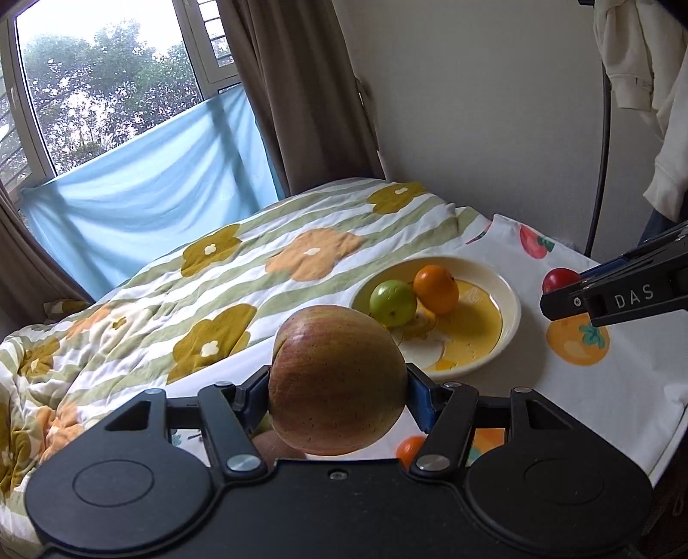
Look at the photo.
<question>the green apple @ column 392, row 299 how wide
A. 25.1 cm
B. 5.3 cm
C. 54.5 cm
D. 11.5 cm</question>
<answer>B</answer>
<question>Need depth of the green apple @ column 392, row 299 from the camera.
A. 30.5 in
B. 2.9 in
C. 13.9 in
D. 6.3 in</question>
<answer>C</answer>
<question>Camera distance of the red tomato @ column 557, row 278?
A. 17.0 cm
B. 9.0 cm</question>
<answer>A</answer>
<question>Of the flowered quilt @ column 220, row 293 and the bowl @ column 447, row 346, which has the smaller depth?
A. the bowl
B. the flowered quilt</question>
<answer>A</answer>
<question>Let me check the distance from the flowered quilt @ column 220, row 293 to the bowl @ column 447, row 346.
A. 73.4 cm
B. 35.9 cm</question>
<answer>A</answer>
